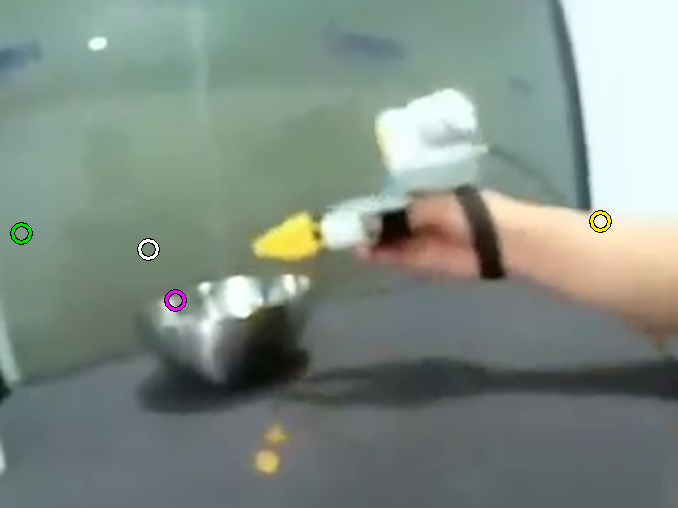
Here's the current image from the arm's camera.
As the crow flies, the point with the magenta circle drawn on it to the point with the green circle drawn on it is 32 centimetres.
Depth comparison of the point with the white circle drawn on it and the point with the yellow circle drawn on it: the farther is the point with the white circle drawn on it.
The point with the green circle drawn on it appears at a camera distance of 55 centimetres.
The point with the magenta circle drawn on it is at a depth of 50 centimetres.
